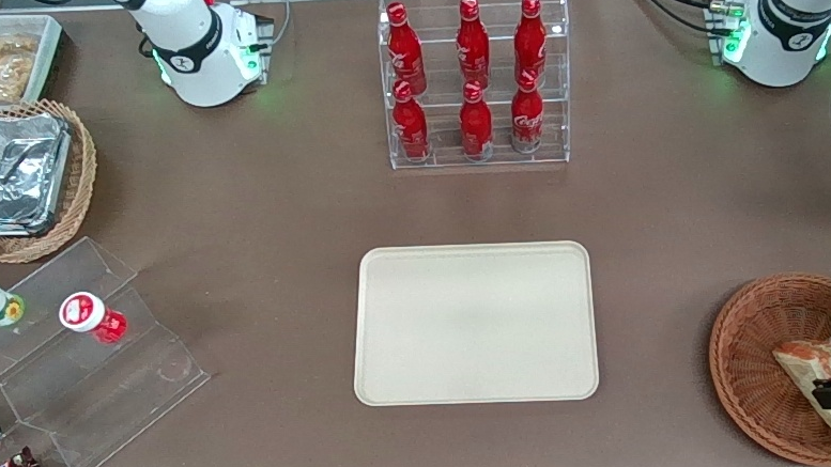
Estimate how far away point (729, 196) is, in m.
1.185
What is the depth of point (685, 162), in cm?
121.2
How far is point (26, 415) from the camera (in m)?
1.090
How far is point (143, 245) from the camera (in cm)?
120.3
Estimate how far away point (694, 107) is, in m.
1.251
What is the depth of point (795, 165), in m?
1.198
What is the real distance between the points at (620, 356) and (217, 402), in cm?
62.6
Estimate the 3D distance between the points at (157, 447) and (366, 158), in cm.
57.6
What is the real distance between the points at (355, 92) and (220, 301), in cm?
45.3
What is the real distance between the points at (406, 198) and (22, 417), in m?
0.690
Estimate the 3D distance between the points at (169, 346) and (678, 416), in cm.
80.2
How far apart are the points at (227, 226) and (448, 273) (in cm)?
39.6
